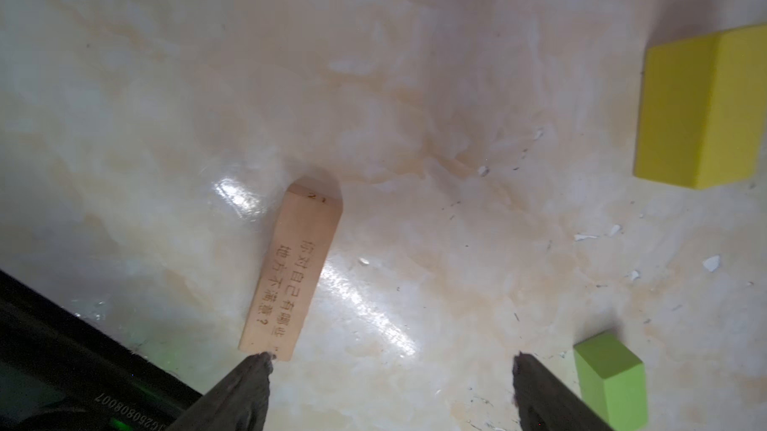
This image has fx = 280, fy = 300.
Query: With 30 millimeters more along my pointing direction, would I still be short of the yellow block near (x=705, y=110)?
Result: Yes.
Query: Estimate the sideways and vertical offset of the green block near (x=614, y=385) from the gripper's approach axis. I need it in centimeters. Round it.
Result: 12 centimeters right; 6 centimeters down.
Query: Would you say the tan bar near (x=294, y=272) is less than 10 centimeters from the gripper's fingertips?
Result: Yes.
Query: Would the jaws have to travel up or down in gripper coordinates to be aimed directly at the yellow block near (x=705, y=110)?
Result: Up.
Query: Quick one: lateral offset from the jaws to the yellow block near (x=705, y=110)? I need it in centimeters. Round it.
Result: 13 centimeters right.
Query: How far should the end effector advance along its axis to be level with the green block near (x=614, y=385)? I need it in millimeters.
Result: Approximately 35 millimeters.
